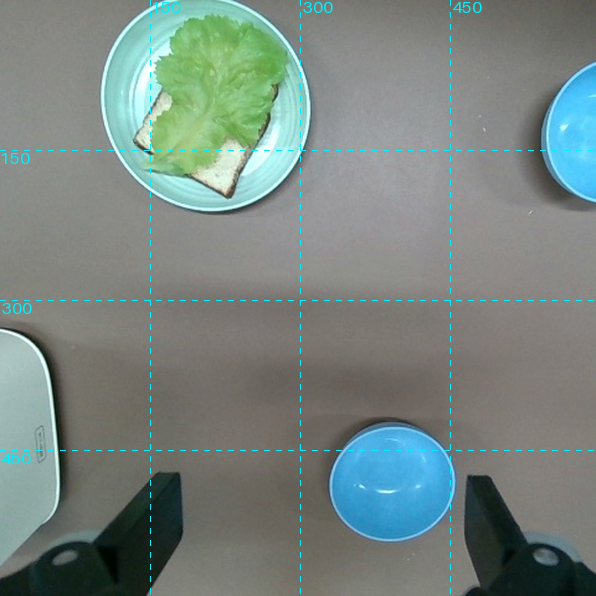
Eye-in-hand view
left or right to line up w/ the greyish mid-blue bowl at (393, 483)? right
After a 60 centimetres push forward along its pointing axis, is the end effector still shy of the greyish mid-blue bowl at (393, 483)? no
